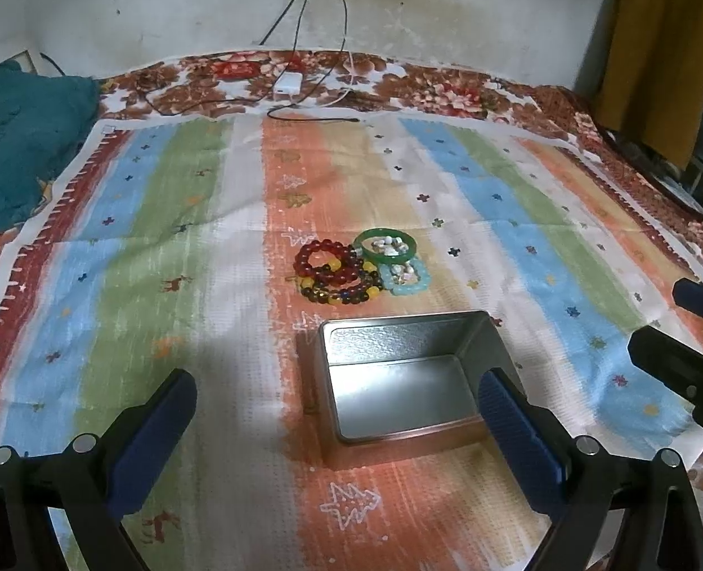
From the camera's viewpoint, the farther of pixel (205, 407) and the open metal tin at pixel (402, 384) is the open metal tin at pixel (402, 384).
Weighing the white charger at pixel (288, 84) against the striped cloth at pixel (163, 299) for camera distance, the nearer is the striped cloth.
Comparing pixel (469, 71) with pixel (483, 457), the nearer to the camera is pixel (483, 457).
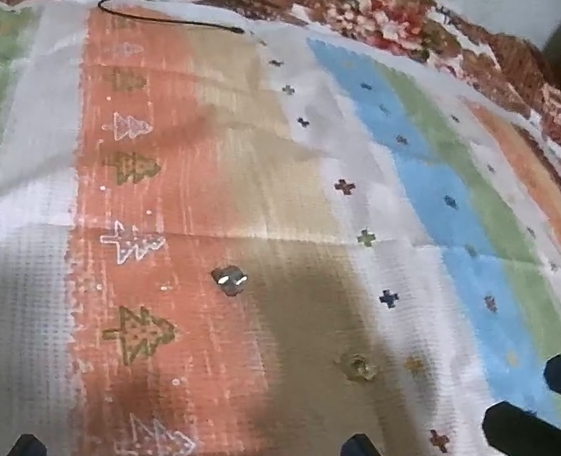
From the camera's viewpoint, the farther of pixel (493, 378) and pixel (32, 344) is pixel (493, 378).
Weighing pixel (401, 134) against pixel (1, 190) for camera distance, the nearer is pixel (1, 190).
Comparing pixel (211, 400) with pixel (7, 131), the nearer to the camera is pixel (211, 400).
